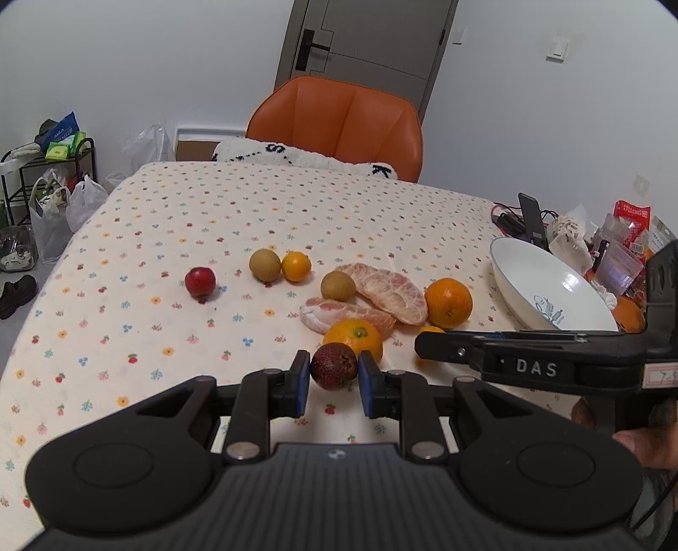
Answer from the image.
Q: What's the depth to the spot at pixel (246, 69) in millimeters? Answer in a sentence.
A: It's roughly 1278 mm from the lens.
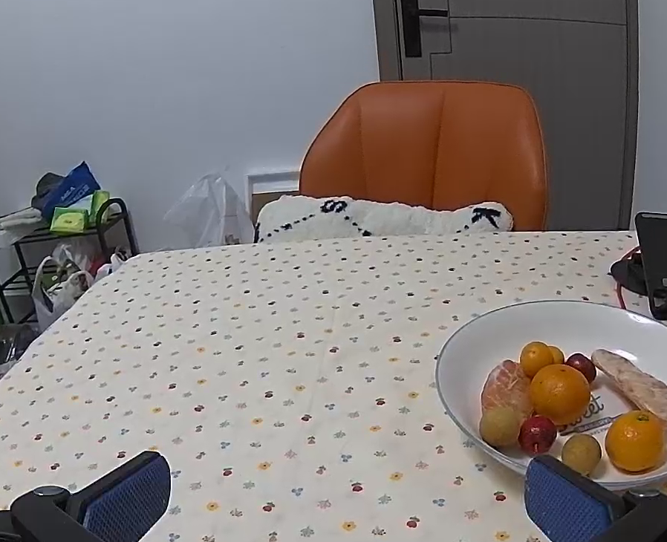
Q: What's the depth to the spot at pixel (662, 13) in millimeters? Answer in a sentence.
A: It's roughly 1326 mm from the lens.
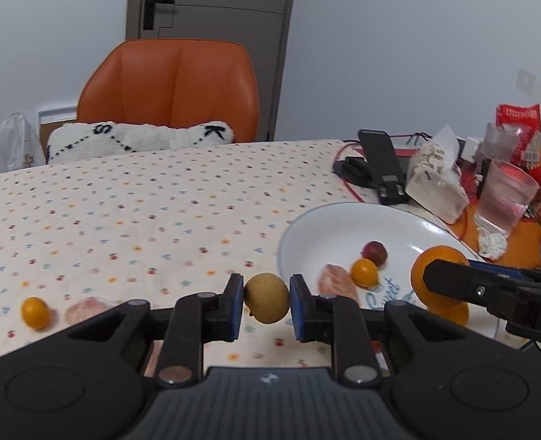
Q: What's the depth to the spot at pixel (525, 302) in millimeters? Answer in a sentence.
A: It's roughly 100 mm from the lens.
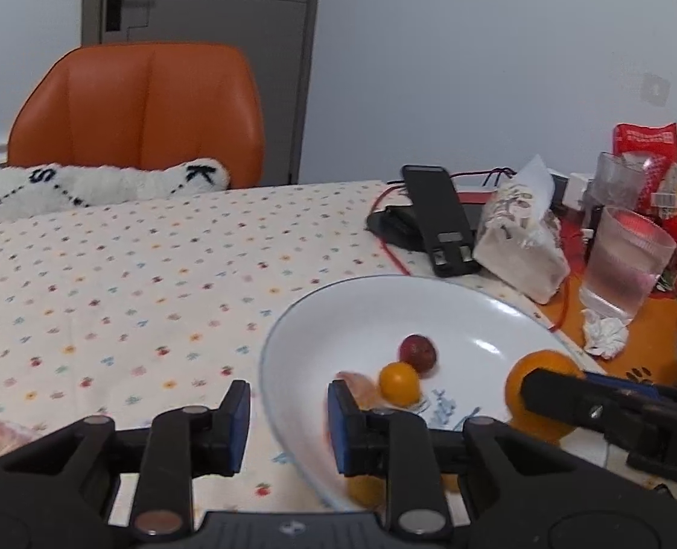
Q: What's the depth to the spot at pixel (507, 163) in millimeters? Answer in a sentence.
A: It's roughly 970 mm from the lens.
